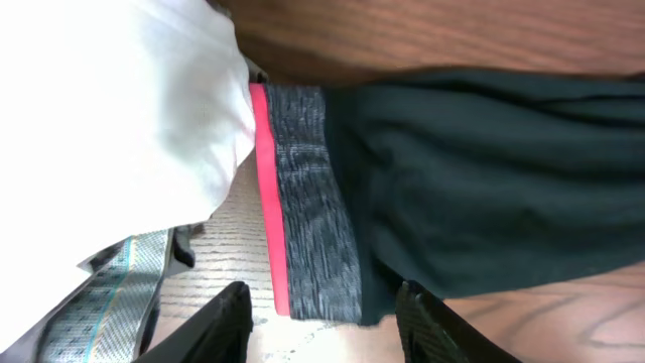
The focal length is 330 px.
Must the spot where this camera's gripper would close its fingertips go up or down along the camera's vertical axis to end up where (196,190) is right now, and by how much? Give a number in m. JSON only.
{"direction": "up", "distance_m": 0.030}

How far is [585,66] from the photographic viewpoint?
0.969 ft

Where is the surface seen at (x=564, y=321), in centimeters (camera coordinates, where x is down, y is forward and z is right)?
(14.0, 32.6, 24.2)

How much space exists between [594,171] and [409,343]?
32.9cm

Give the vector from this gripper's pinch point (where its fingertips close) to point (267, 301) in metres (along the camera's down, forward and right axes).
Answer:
(0.061, 0.162, -0.044)

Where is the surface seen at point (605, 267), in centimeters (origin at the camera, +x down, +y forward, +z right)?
(8.5, 32.2, 27.9)

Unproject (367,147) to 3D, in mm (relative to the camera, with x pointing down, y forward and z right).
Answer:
(-27, 259, 34)

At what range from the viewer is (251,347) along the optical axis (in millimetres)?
259

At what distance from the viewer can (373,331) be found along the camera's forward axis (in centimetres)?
28.1

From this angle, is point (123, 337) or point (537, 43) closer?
point (123, 337)

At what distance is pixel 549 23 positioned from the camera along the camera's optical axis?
28.2 cm

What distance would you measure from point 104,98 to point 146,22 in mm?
33

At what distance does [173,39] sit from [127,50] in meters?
0.018

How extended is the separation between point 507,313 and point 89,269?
1.104 feet

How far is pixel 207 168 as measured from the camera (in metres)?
0.148

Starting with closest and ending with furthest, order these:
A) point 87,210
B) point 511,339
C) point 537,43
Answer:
point 87,210, point 537,43, point 511,339

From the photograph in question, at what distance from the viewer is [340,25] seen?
0.799 ft

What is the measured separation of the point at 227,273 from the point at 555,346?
0.332 m

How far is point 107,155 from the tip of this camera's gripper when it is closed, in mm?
101

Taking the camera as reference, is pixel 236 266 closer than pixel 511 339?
Yes

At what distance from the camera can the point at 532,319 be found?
31.7cm

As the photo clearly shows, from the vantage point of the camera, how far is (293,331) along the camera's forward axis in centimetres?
26.5

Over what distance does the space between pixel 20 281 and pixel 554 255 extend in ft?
1.261

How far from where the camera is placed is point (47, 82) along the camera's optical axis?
0.114 meters

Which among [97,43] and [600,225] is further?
[600,225]

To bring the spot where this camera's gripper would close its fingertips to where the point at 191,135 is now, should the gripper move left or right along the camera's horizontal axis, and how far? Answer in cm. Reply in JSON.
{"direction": "left", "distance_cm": 5.7}

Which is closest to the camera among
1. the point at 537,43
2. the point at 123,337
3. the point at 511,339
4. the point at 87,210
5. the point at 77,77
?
the point at 77,77
